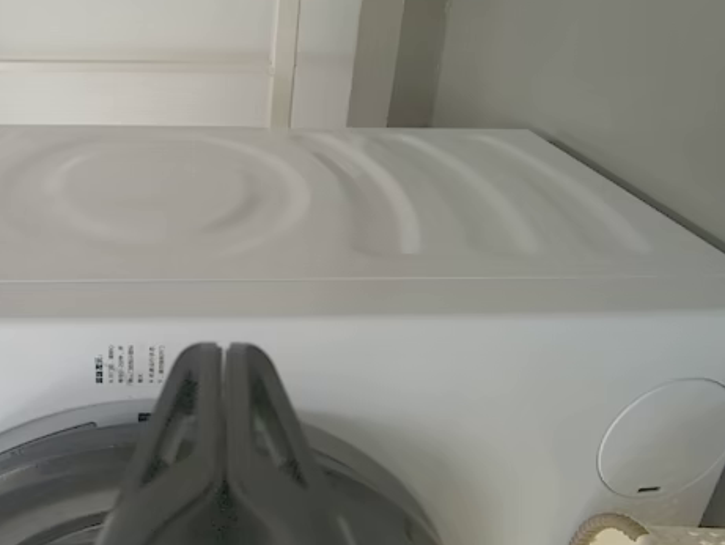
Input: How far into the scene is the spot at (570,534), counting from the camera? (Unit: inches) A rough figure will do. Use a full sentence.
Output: The camera sees the spot at (570,534) at a depth of 24 in.
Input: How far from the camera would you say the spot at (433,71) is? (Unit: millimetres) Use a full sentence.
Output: The distance from the camera to the spot at (433,71) is 1105 mm.
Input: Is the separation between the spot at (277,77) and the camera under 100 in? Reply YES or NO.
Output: YES.
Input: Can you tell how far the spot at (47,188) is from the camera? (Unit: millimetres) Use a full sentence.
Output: The spot at (47,188) is at a depth of 584 mm.
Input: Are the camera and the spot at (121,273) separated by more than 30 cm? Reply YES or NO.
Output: YES.
